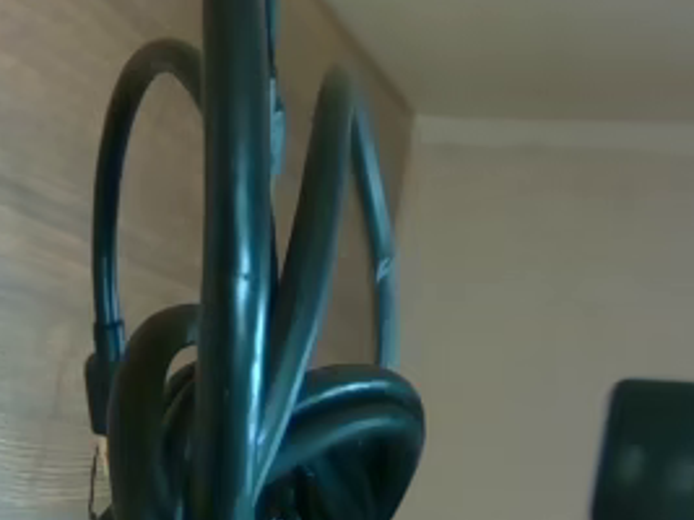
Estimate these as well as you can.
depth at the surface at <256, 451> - 0.090 m
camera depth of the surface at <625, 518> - 0.213 m
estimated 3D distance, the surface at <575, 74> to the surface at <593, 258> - 0.170 m
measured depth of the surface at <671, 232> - 0.815 m
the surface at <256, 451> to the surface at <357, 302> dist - 0.732 m
